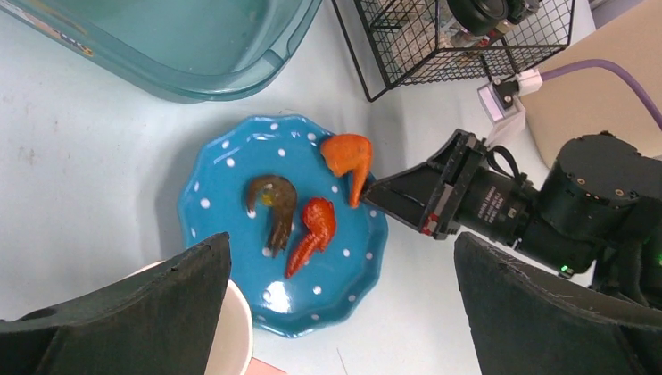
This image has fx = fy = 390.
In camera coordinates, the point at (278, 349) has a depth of 0.330 m.
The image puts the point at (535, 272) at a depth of 0.097 m.
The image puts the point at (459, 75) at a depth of 0.539 m.
